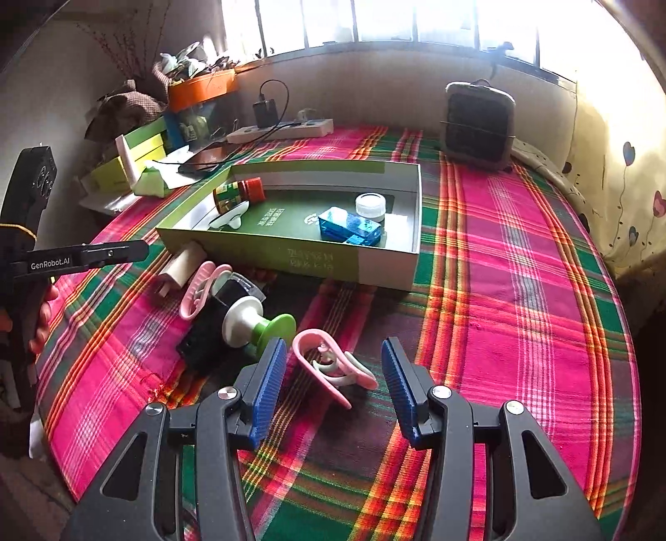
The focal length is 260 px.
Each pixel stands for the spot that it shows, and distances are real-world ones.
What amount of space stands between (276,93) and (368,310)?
2.265 ft

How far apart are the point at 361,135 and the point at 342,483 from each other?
52.5 centimetres

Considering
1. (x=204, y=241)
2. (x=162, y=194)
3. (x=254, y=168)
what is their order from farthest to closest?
(x=162, y=194) > (x=254, y=168) > (x=204, y=241)

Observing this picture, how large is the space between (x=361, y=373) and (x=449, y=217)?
188 millimetres

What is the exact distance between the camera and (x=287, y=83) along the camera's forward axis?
533 millimetres

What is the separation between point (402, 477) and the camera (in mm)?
93

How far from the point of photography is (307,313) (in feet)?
0.557

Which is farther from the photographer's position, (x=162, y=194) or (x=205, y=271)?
(x=162, y=194)

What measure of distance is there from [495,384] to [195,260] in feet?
0.781

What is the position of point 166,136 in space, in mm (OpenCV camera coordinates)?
(-466, -403, 529)

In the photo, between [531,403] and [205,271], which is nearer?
[531,403]

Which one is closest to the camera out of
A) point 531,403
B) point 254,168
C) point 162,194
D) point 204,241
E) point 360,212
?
point 531,403

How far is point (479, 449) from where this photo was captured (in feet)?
0.315

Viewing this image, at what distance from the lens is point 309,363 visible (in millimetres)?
139

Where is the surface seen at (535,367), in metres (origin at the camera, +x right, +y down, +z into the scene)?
(0.130, 0.056, 0.118)

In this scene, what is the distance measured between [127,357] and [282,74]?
718 mm

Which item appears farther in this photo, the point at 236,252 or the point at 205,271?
the point at 236,252

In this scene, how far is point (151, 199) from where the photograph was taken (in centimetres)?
36.8

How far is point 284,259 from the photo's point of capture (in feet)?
0.609

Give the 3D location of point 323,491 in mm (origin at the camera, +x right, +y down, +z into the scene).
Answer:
(-4, 103, 92)

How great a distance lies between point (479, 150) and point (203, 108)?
680 mm

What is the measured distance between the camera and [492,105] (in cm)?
24.4

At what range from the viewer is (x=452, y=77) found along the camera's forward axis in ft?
1.219
